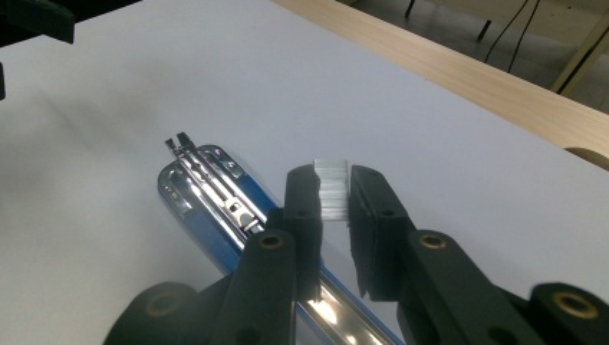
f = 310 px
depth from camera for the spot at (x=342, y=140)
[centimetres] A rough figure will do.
26
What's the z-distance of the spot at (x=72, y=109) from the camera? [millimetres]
302
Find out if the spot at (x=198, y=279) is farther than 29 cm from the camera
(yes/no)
No.
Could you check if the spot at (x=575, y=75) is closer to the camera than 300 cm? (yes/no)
Yes.
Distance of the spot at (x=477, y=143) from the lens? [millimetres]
256
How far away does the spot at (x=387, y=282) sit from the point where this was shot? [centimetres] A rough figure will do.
8
